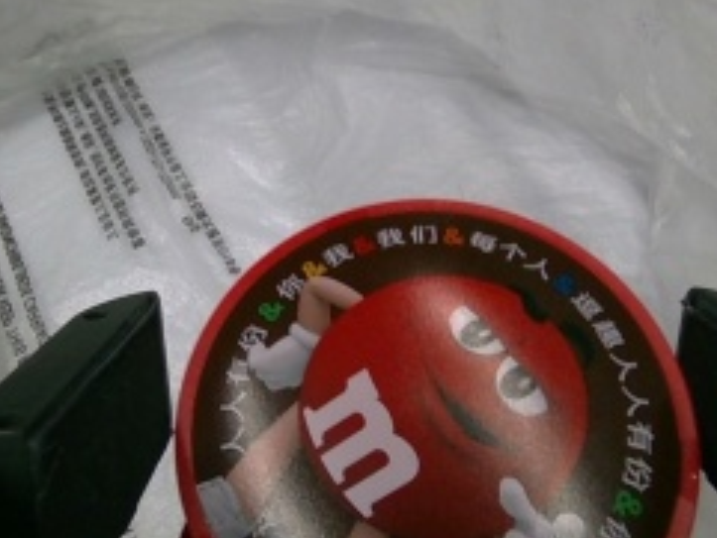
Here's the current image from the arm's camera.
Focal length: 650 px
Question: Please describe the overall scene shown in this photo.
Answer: A round object with a red rim and a cartoon candy character on its top sits between two dark gripper fingers. Behind it is crinkled, translucent plastic over a white surface, with lines of small dark print on the left.

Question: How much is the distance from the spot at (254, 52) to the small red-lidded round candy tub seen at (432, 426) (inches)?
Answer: 6.7

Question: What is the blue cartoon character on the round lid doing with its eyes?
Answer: The cartoon character on the lid is red rather than blue, and its eyes are half-closed.

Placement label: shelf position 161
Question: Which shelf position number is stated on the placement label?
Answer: The placement label states shelf position 161.

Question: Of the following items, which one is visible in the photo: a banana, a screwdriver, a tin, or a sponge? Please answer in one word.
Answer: Tin

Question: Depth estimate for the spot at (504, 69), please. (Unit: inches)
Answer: 8.1

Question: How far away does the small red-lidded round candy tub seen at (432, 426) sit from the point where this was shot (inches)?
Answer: 2.9

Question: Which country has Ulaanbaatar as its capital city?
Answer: Mongolia

